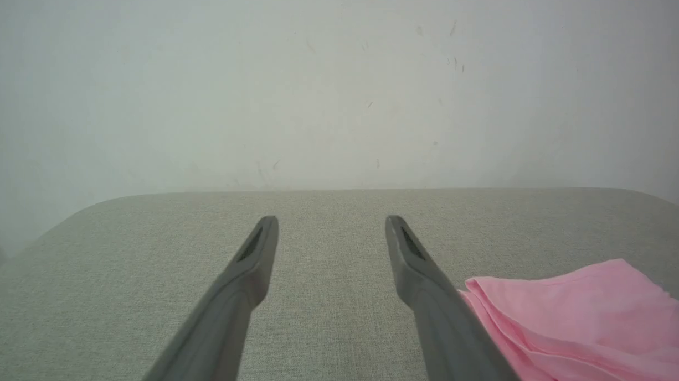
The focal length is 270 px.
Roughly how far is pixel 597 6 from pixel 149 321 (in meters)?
0.91

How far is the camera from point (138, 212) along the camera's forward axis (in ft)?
1.34

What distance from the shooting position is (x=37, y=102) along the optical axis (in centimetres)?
54.9

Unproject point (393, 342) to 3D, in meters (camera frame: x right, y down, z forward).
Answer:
(0.042, 0.120, 0.208)

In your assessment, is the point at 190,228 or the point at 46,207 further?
the point at 46,207

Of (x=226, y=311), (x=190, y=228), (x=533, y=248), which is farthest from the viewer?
(x=190, y=228)

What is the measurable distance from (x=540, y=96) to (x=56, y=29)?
100.4 centimetres

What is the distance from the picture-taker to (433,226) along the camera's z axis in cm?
35.8

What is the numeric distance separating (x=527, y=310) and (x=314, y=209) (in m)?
0.28

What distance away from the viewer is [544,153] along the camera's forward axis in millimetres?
658

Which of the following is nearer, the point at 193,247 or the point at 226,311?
the point at 226,311

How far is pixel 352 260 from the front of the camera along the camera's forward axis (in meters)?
0.29

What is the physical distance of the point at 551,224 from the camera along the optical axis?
0.37 metres

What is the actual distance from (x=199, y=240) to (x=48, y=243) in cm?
22.5

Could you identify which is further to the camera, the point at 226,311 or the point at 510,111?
the point at 510,111

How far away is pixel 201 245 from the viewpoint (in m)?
0.32

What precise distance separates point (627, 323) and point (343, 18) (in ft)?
1.92

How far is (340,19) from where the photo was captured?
0.53 meters

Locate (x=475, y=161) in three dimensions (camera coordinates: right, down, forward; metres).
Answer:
(0.328, -0.070, 0.657)

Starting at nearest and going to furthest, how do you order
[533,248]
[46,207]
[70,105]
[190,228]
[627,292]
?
[627,292]
[533,248]
[190,228]
[70,105]
[46,207]

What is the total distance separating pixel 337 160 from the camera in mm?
639

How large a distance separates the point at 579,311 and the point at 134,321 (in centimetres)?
36.2

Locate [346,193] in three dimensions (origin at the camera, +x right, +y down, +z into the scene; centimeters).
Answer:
(1.0, 0.6, 46.1)
